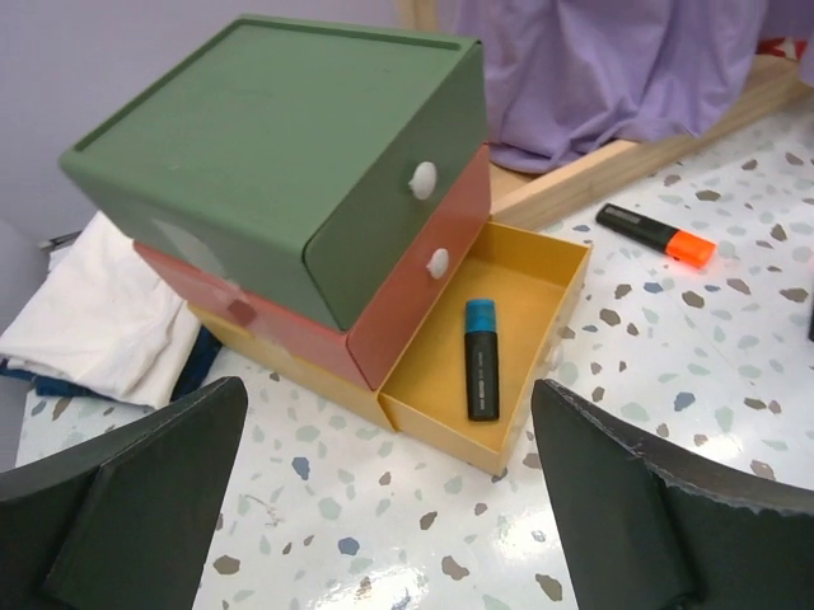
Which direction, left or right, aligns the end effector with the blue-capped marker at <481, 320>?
right
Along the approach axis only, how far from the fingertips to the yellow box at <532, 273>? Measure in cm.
24.1
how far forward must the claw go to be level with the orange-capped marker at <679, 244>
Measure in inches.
9.8
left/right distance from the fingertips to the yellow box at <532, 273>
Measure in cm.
right: 11.6
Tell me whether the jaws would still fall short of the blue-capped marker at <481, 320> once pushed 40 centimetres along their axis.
no
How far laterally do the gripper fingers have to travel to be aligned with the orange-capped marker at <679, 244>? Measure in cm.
right: 24.3
